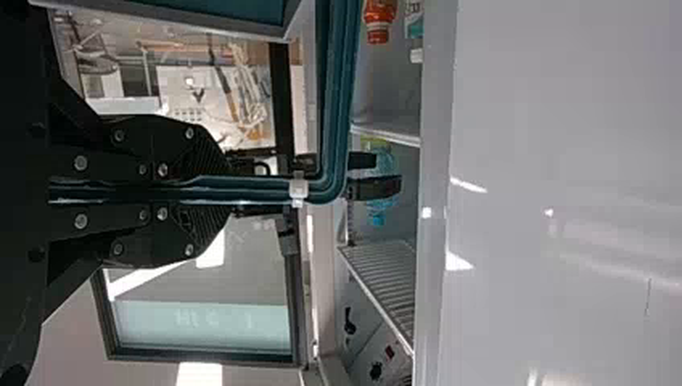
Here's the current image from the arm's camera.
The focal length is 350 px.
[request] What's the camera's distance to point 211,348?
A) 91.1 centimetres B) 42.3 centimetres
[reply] A)
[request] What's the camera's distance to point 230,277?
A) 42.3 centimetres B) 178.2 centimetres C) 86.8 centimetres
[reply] C)
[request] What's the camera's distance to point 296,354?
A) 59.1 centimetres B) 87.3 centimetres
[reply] B)
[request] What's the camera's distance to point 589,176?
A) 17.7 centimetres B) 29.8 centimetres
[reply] B)
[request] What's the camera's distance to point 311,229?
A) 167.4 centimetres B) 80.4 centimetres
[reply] B)
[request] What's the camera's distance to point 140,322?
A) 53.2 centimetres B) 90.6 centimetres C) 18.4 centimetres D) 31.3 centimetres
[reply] B)
